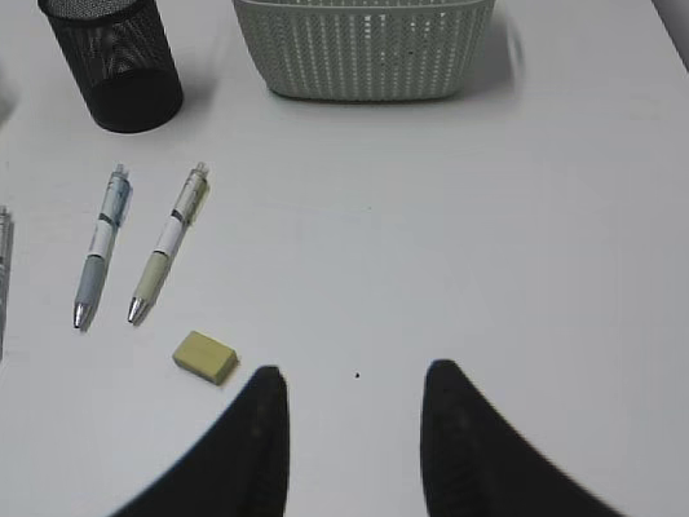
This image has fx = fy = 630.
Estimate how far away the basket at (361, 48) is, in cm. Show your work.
Actual size ≈ 18.0 cm
Opposite edges: (248, 49), (477, 49)
Size in pixels = 477 − 248 = 229 px
Depth = focal length × actual size / size in pixels = 630 × 18.0 / 229 = 49.5 cm
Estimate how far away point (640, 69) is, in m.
0.546
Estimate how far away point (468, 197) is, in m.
0.461
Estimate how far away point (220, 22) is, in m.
0.614
